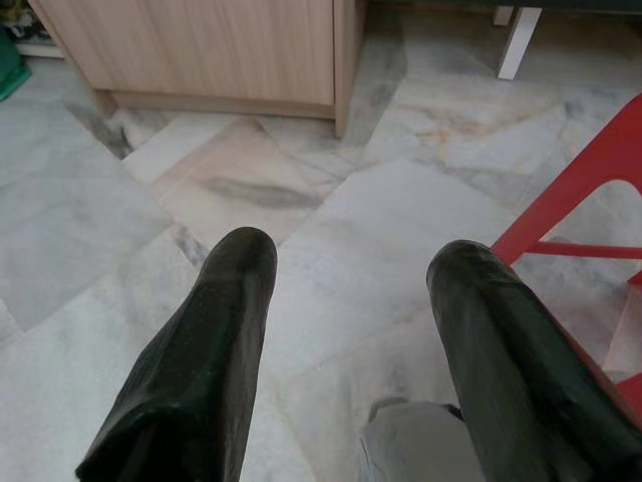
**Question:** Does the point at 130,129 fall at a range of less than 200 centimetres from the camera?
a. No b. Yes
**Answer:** b

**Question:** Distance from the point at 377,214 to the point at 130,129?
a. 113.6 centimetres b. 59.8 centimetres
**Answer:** b

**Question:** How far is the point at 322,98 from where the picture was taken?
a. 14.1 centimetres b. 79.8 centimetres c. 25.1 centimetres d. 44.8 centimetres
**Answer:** b

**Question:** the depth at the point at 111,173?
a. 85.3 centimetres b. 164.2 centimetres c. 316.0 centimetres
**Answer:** a

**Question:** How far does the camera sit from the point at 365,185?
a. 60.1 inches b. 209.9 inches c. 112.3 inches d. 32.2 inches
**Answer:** d

